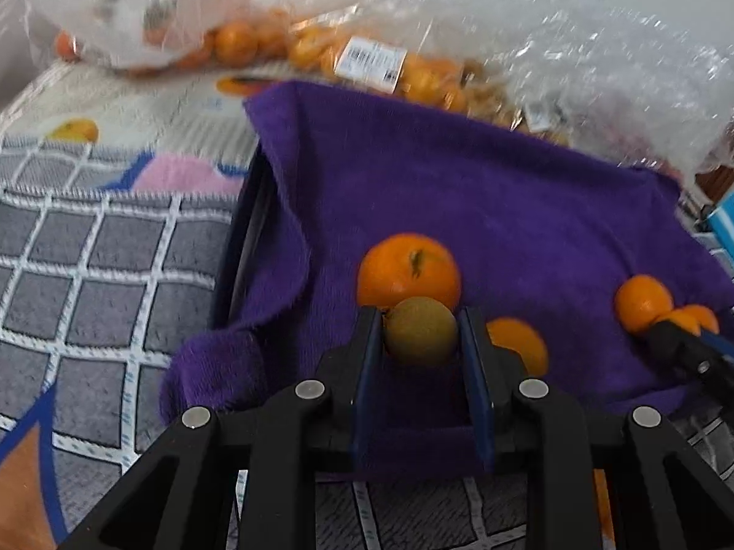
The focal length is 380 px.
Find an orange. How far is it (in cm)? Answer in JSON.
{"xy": [410, 265], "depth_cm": 14.0}
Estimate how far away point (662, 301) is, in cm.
19.3
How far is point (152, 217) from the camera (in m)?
0.151
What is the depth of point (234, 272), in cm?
12.5
